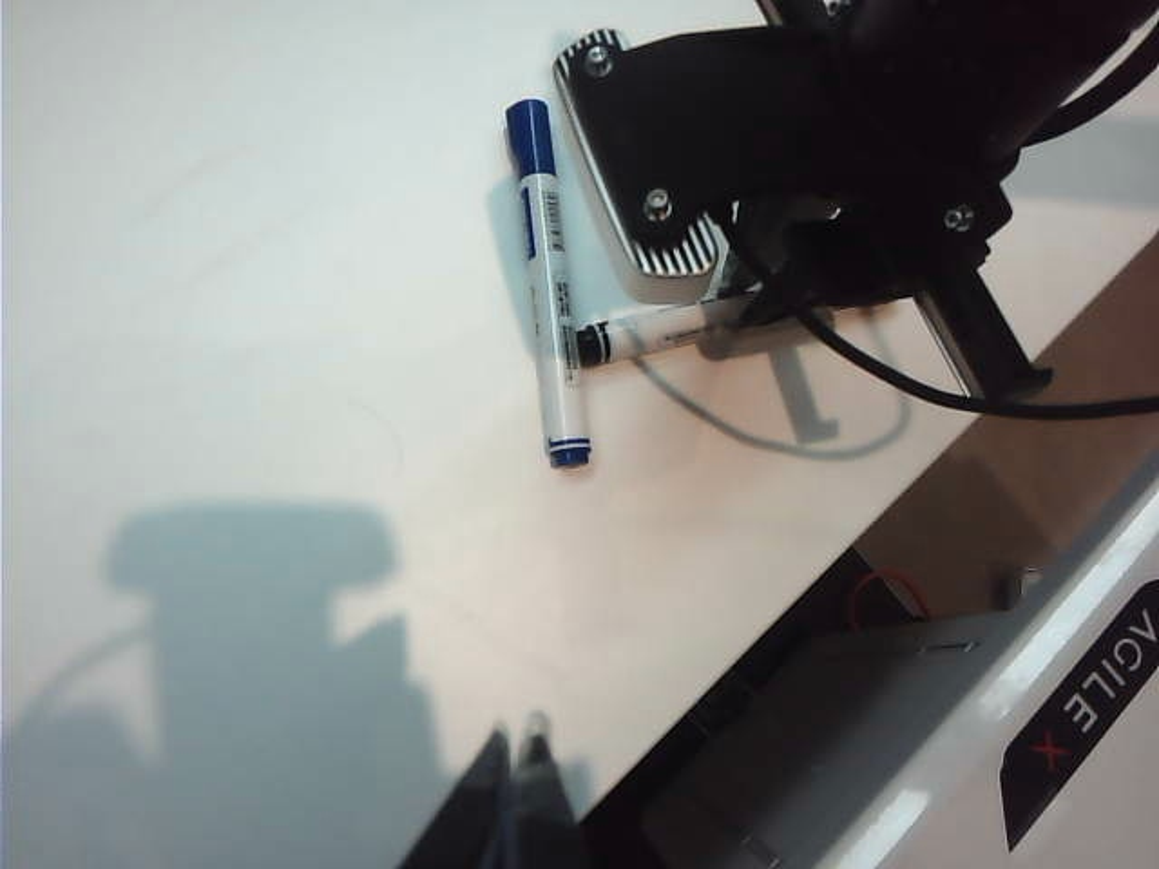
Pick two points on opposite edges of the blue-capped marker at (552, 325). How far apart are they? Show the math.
Actual span ≈ 14.4 cm
Opposite edges: (524, 100), (570, 466)
Apparent span = √((570 - 524)² + (466 - 100)²) = 369 px
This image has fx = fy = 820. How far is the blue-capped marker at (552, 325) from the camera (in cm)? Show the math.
Distance from the camera = focal length · actual span / apparent span = 820 · 14.4 / 369 = 32.0 cm
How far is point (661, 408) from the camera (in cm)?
32.5
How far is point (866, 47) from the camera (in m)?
0.193
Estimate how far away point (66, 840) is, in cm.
25.7
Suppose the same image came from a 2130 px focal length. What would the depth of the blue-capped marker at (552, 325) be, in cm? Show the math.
Distance from the camera = focal length · actual span / apparent span = 2130 · 14.4 / 369 = 83.1 cm
